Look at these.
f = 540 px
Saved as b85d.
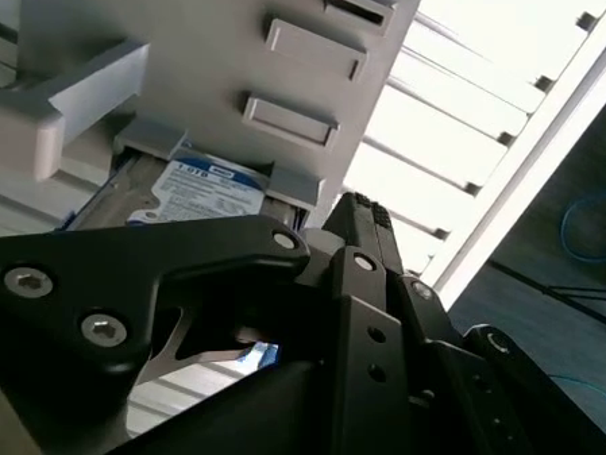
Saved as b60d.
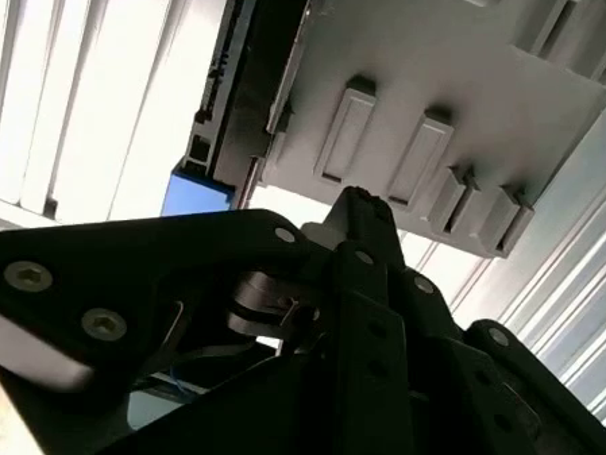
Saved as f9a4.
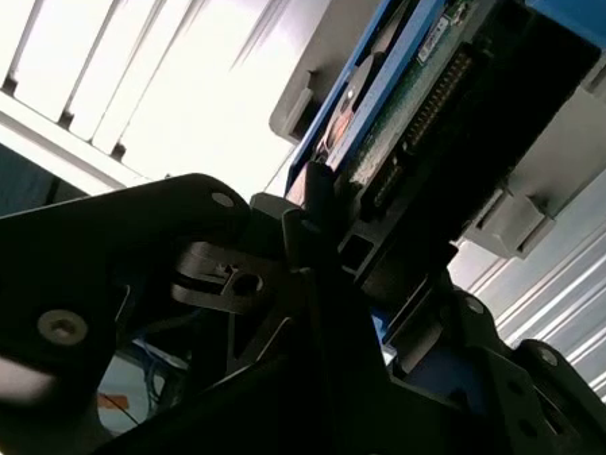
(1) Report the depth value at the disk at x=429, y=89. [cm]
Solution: 12.1
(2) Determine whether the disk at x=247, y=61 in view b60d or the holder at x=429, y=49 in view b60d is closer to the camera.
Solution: disk
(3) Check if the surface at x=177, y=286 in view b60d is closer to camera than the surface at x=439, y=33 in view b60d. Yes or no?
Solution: yes
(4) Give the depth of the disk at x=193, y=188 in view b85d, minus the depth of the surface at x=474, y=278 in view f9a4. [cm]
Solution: -10.3
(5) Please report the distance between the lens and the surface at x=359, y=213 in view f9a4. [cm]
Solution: 13.3
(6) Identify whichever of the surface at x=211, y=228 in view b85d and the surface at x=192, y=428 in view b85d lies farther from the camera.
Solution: surface at x=211, y=228 in view b85d
